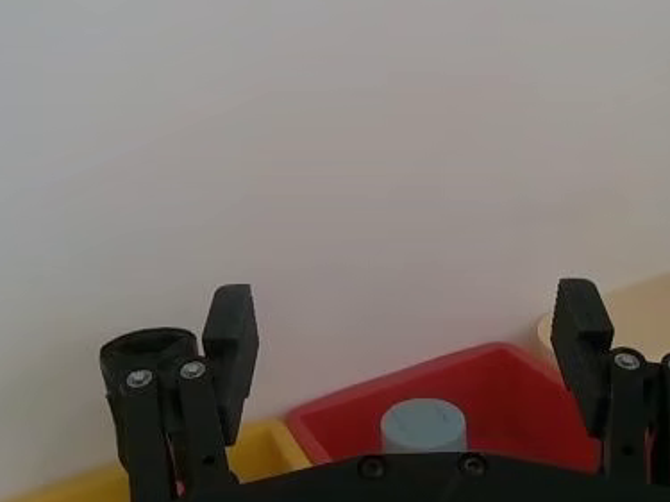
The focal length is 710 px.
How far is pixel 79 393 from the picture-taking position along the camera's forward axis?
397 mm

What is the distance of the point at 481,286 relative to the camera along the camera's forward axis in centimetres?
51.1

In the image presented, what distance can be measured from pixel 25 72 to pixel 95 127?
41mm

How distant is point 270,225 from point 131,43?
0.422 feet

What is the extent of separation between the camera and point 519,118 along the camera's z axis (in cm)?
47.8

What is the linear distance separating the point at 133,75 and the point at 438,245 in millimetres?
228

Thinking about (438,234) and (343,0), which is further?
(438,234)

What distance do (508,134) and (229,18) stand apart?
8.22 inches

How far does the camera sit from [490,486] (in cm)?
11.6

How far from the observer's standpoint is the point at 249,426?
0.453 m

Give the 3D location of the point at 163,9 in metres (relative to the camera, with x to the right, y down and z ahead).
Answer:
(-0.087, -0.123, 0.360)

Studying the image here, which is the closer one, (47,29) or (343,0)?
(47,29)

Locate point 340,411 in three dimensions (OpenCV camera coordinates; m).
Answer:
(0.004, 0.105, 0.467)

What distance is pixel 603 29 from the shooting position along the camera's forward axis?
478 millimetres

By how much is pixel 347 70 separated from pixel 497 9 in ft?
0.358

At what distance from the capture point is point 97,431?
1.335ft

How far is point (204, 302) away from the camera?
0.418m

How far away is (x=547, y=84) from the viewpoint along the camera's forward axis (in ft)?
1.564

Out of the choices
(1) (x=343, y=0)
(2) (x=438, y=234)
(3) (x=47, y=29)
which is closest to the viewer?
(3) (x=47, y=29)

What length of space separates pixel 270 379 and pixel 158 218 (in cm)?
12.8

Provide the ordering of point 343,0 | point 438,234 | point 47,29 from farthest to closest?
1. point 438,234
2. point 343,0
3. point 47,29

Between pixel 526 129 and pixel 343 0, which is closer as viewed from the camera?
pixel 343 0

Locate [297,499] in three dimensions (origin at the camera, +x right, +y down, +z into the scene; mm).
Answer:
(-6, 41, 117)
